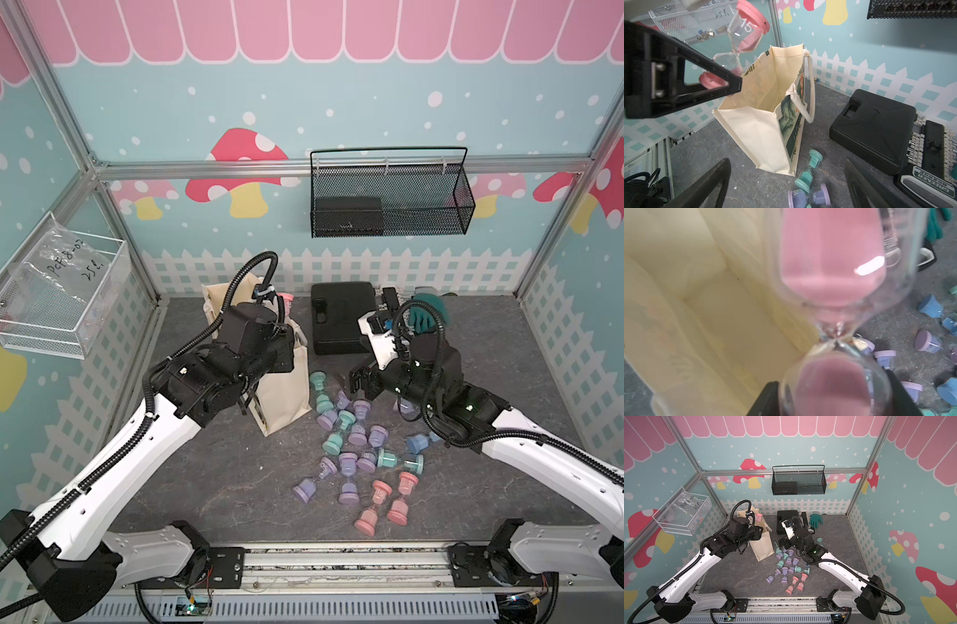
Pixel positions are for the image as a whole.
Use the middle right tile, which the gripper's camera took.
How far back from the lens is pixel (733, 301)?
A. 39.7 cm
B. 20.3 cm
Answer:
A.
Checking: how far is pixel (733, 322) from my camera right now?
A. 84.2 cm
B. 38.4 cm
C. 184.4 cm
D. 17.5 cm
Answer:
B.
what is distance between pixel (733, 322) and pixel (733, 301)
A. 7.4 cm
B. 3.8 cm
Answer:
B.
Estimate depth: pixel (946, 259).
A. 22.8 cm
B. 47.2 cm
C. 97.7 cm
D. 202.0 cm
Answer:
B.
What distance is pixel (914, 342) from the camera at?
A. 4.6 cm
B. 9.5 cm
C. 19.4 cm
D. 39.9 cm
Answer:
D.
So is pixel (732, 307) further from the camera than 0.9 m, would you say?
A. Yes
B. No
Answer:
B.
